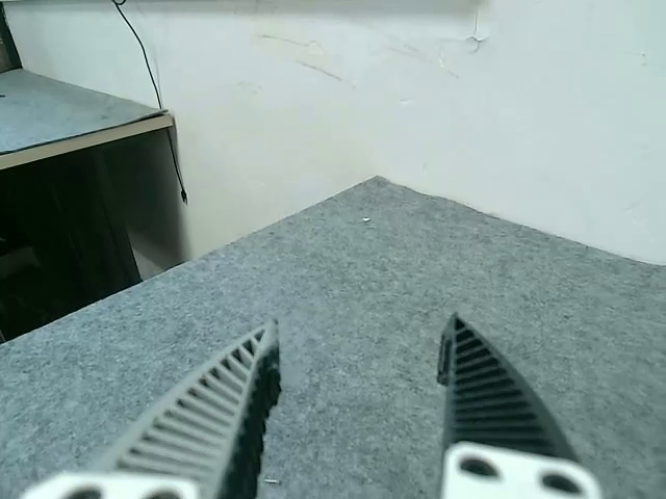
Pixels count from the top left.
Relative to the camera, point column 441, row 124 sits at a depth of 52.9 cm.
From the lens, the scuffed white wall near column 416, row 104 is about 54.1 cm away.
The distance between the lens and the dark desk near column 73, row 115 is 97.8 cm.
